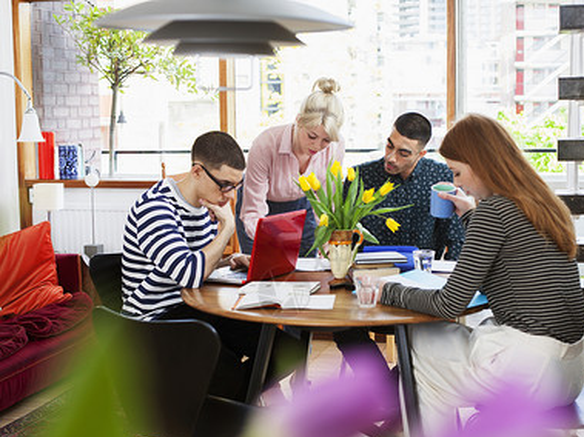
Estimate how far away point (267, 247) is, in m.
2.76
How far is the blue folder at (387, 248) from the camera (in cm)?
314.6
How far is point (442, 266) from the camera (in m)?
3.04
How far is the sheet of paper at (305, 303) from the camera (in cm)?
245.1
